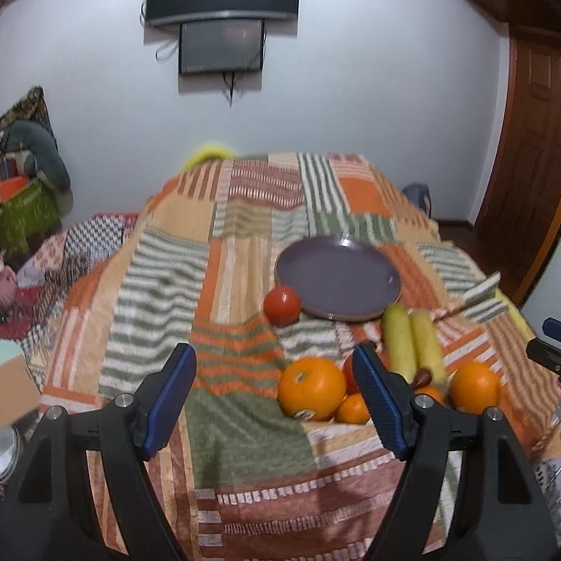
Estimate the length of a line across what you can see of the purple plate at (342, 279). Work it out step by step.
Actual span ≈ 19.1 cm
Opposite edges: (276, 264), (399, 293)
Span in the image = √((399 − 276)² + (293 − 264)²) = 126 px
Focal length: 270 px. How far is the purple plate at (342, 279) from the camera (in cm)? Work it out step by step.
Depth = focal length × actual span / span in the image = 270 × 19.1 / 126 = 40.9 cm
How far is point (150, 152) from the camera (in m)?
1.157
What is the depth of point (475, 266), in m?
0.470
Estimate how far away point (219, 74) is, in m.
0.988
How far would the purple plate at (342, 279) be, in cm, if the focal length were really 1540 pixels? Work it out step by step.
Depth = focal length × actual span / span in the image = 1540 × 19.1 / 126 = 233.4 cm
